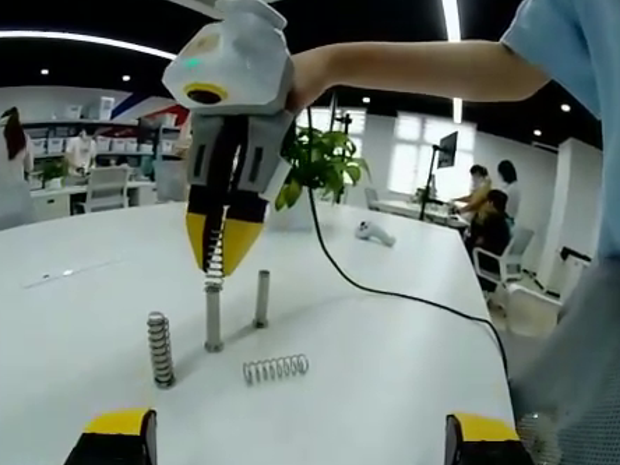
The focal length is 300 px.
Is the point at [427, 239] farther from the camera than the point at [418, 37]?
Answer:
No
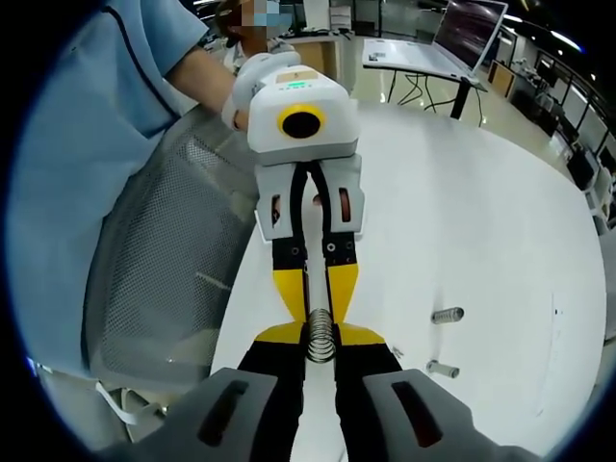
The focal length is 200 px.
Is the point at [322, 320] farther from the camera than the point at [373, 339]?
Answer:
Yes
